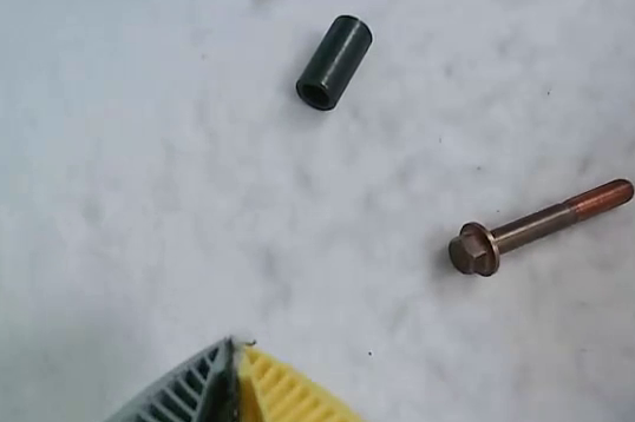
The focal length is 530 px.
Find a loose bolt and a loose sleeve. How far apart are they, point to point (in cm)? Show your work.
Loose bolt: pixel (538, 228), depth ~ 17.8 cm
Loose sleeve: pixel (333, 63), depth ~ 19.0 cm
Gap in the image plane ~ 8.9 cm
Depth gap = 19.0 - 17.8 = 1.2 cm
Total distance = sqrt(gap in the image plane**2 + depth gap**2) = sqrt(8.9**2 + 1.2**2) = 9.0 cm
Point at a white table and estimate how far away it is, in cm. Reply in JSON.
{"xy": [73, 163], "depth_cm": 19.4}
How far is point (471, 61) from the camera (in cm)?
20.5
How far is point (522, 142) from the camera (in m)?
0.20
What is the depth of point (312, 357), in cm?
18.1
